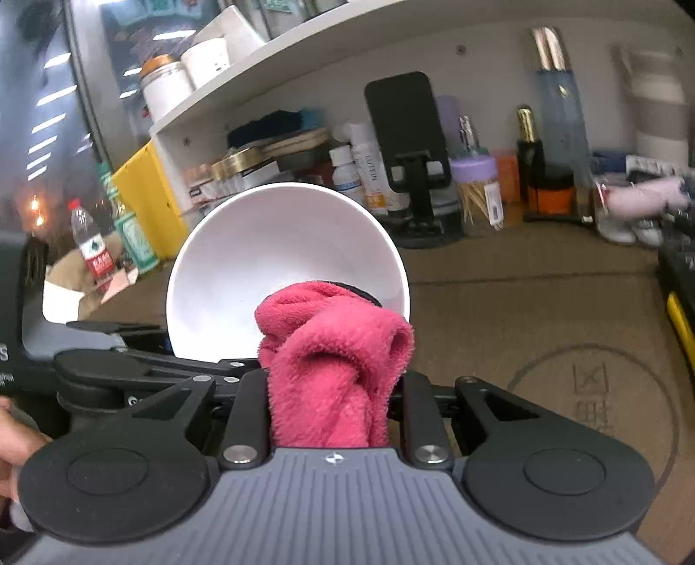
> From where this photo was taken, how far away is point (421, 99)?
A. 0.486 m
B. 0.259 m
B
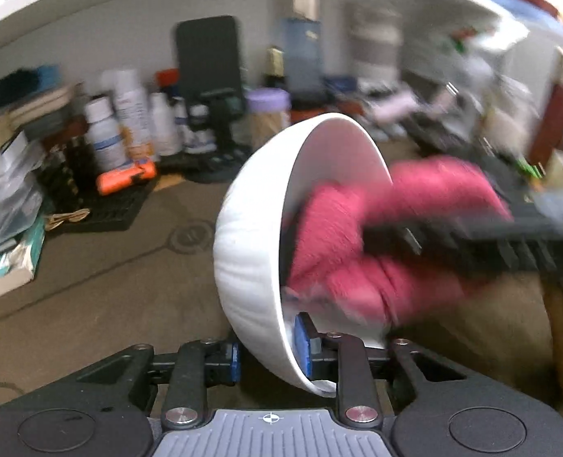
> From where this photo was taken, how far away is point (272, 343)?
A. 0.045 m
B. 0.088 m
B
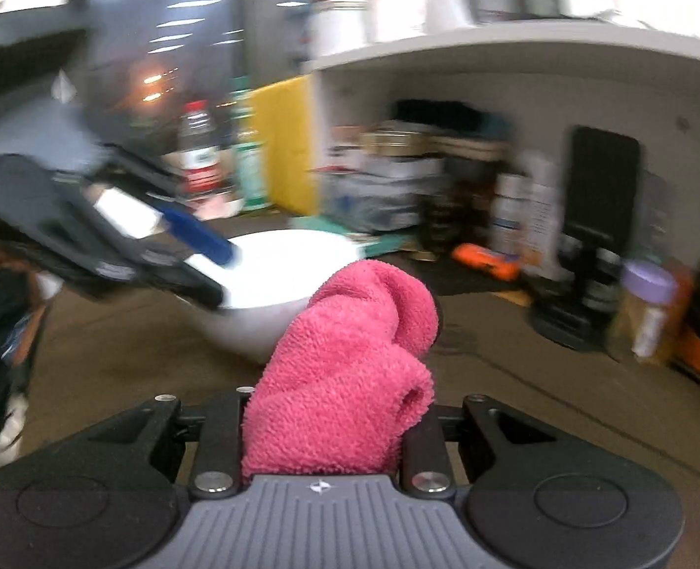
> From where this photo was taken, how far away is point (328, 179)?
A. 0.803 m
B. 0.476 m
B
